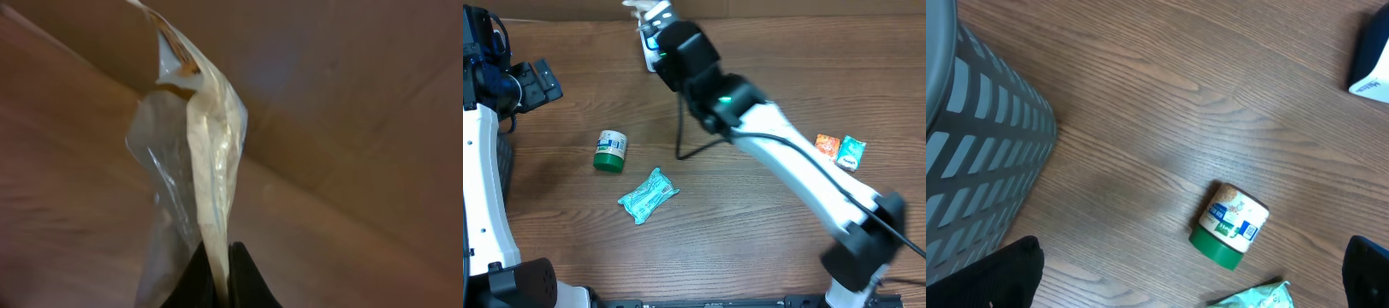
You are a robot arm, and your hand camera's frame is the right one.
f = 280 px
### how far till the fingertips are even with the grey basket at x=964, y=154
6.5 cm

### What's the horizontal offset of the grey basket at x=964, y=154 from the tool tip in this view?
Left by 11.7 cm

